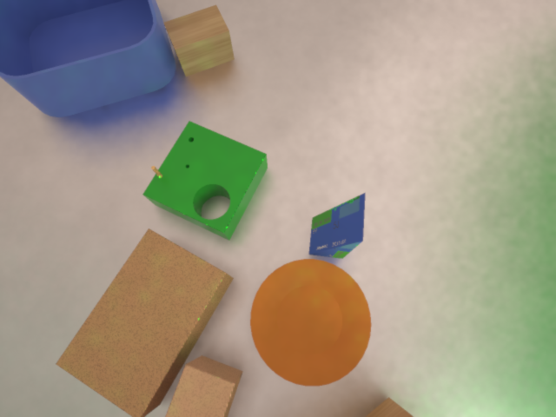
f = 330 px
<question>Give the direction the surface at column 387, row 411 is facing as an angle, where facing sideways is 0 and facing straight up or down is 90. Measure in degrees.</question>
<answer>0</answer>
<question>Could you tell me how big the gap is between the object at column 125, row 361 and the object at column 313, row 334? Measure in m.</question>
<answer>0.04</answer>
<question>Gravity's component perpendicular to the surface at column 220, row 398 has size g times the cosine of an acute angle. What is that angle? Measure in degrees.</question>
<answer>0</answer>
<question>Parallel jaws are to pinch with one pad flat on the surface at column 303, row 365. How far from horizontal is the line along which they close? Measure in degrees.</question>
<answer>66</answer>
